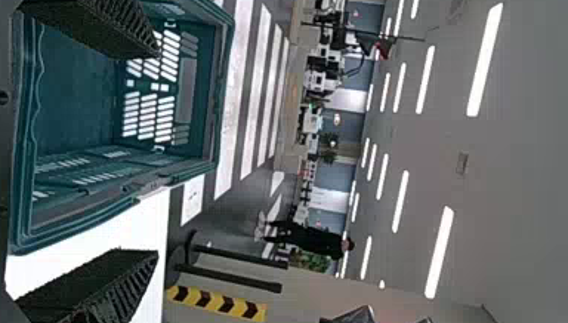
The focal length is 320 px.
<question>What's the camera's distance to the crate at (x=221, y=89)? Answer in feet. Answer in a sentence.</question>
<answer>The camera sees the crate at (x=221, y=89) at a depth of 1.4 feet.</answer>
<question>Estimate, in the real 3D scene, the distance from the crate at (x=221, y=89) to the point at (x=283, y=120). Answer in feet. Answer in a sentence.</question>
<answer>Measured point to point, the crate at (x=221, y=89) and the point at (x=283, y=120) are 21.5 feet apart.</answer>
<question>From this vantage point, how far off is the point at (x=327, y=242)? Answer in feet. Answer in a sentence.</question>
<answer>The camera is separated from the point at (x=327, y=242) by 21.7 feet.</answer>
<question>21 feet — is the point at (x=543, y=58) closer than that to the camera? Write 1 for yes and 0 for no.</question>
<answer>1</answer>
